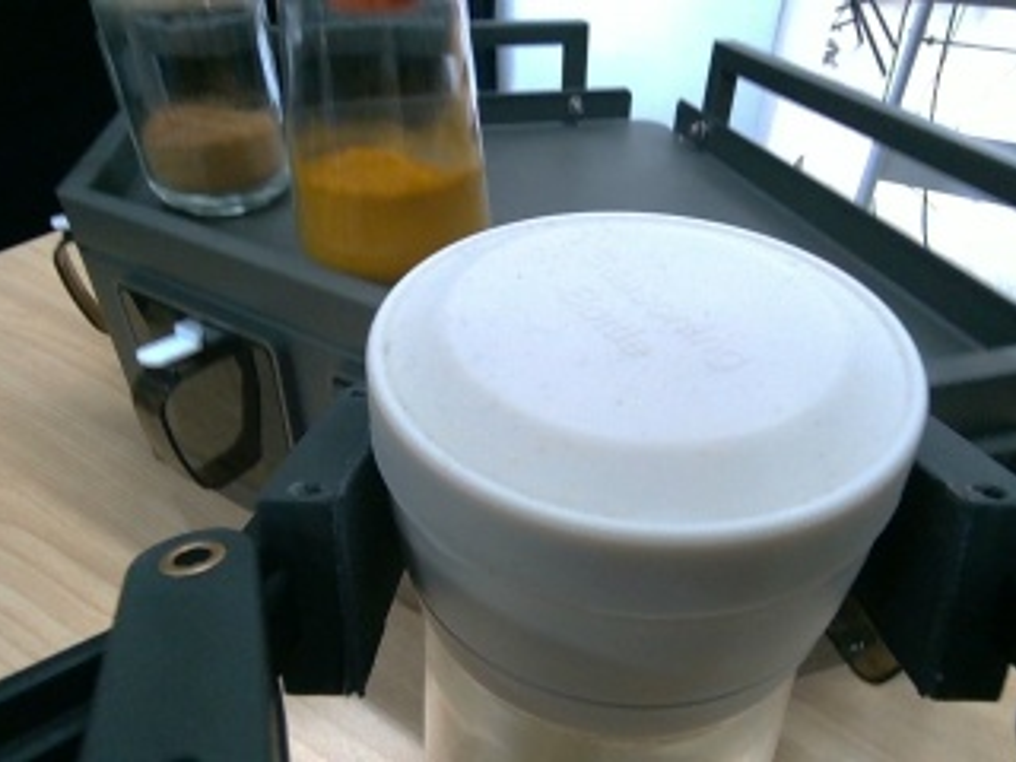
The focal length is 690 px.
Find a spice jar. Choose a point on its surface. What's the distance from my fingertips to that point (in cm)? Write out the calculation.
Where the fingertips would meet: pixel (605, 420), depth ≈ 11.2 cm
Spice jar: pixel (382, 109), depth ≈ 19.8 cm
Ahead = object depth − fingertip depth = 19.8 − 11.2 = 8.6 cm
Right of the fingertips ≈ -5.7 cm
Down from the fingertips ≈ -8.4 cm
Distance = √(ahead² + right² + down²) = √(8.6² + (-5.7)² + (-8.4)²) = 13.3 cm
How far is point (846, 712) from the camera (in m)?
0.258
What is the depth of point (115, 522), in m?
0.319
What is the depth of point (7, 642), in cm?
27.1
